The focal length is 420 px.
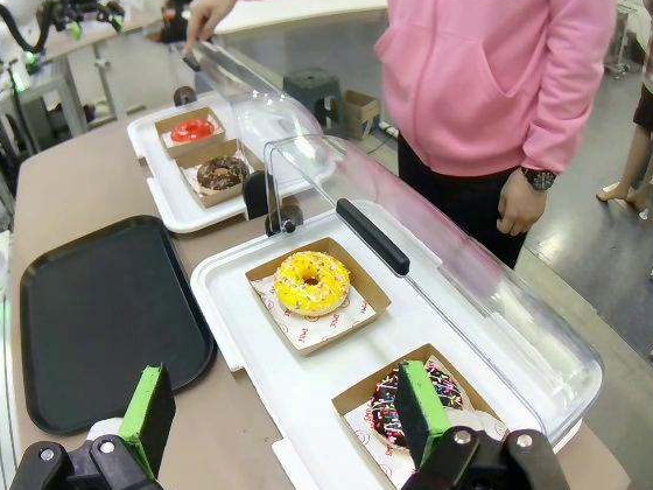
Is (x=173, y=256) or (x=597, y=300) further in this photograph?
(x=597, y=300)

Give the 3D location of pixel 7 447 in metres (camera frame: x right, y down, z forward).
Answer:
(-0.511, 0.332, 0.484)

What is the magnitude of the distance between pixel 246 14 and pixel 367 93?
3.099 ft

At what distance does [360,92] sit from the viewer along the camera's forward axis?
2366 mm

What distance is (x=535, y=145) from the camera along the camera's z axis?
0.526 metres

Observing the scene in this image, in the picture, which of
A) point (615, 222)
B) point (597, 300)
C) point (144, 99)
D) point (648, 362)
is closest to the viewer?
point (648, 362)

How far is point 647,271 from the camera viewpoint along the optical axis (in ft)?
4.702

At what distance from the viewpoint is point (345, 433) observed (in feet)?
1.337

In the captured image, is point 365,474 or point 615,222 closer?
point 365,474

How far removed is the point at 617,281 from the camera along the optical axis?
1.410m

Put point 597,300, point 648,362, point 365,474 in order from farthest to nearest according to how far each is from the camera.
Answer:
point 597,300 > point 648,362 > point 365,474

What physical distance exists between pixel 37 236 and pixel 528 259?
62.24 inches

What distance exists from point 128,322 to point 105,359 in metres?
0.064

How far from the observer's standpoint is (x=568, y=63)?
452 millimetres

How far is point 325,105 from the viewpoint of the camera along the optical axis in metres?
2.181

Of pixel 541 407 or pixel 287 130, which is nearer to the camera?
pixel 541 407

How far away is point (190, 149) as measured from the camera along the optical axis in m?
0.776

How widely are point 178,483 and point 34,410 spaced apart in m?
0.221

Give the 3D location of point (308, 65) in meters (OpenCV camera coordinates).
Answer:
(-0.093, -0.973, 2.157)

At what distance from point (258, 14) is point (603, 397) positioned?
2042 mm

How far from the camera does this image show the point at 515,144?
0.595m

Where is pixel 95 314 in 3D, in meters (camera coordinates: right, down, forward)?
(-0.325, 0.099, 0.527)

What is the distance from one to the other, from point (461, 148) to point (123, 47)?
2.987m
